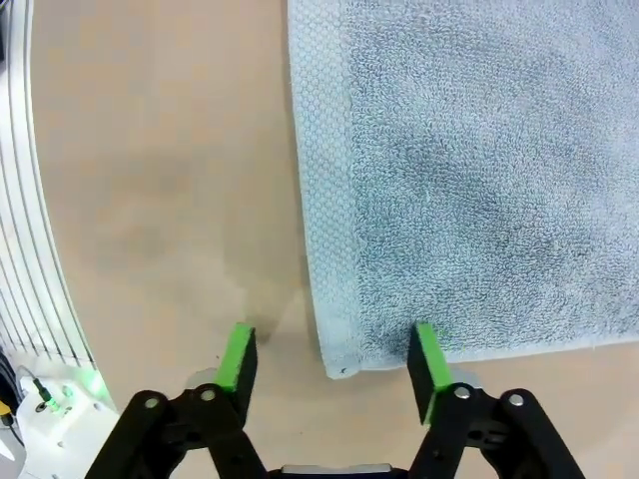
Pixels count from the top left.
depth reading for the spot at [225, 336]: 156 millimetres
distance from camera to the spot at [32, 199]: 293 millimetres
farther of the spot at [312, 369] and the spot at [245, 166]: The spot at [312, 369]
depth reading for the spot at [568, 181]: 117 millimetres
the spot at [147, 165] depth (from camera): 128 millimetres
